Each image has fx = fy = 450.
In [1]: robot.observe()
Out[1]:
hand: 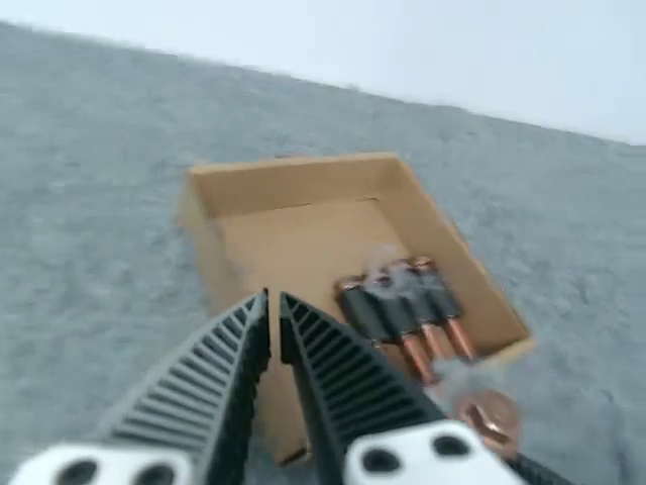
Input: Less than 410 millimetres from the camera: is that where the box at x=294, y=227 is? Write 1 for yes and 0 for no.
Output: 1
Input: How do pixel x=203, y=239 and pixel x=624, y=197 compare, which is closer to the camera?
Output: Pixel x=203, y=239.
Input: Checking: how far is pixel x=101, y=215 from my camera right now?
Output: 259 millimetres.
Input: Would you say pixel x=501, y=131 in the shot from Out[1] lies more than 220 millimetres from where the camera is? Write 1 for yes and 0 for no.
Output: 1
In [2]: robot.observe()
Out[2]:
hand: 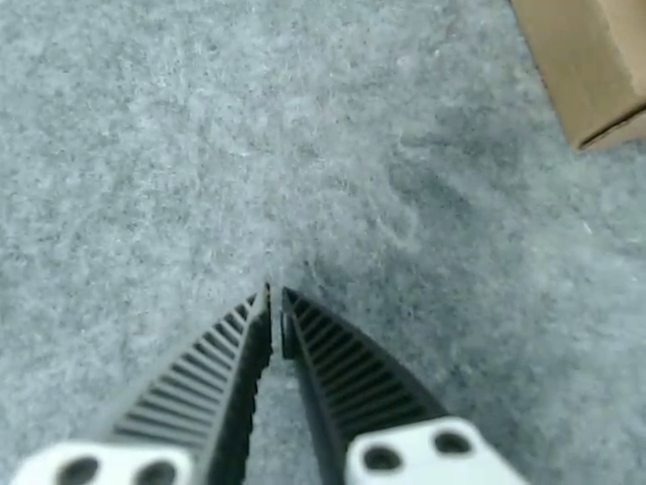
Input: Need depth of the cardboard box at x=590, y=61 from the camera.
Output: 139 millimetres.
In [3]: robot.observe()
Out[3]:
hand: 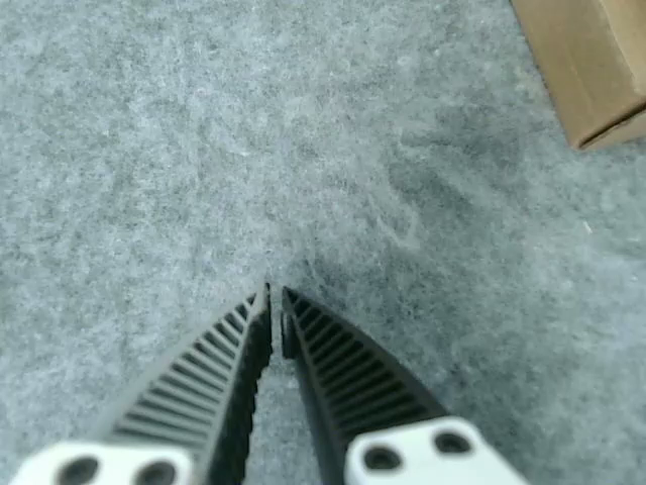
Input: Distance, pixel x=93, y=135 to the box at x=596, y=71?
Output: 168 millimetres.
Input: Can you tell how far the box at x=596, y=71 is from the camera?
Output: 137 millimetres.
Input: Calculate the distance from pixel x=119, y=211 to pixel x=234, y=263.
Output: 44 millimetres.
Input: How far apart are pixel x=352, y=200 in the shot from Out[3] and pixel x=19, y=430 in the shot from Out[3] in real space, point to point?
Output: 125 millimetres.
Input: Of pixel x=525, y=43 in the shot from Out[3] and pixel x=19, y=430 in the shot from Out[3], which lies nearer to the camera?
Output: Pixel x=19, y=430 in the shot from Out[3].
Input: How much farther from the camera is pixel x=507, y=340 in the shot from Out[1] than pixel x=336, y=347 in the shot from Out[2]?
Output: 157 millimetres.
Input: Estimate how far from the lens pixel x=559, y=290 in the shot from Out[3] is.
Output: 148 millimetres.
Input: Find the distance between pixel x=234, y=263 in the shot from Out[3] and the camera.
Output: 148 millimetres.
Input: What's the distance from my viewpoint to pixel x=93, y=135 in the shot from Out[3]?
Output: 165 millimetres.
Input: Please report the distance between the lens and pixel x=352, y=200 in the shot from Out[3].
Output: 154 millimetres.
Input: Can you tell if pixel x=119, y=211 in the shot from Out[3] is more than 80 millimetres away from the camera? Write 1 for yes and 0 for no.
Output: 1
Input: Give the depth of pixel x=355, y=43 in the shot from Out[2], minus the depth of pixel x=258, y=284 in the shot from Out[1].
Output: -87 millimetres.
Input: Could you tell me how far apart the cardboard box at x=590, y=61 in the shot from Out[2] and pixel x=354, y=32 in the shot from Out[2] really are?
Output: 80 millimetres.
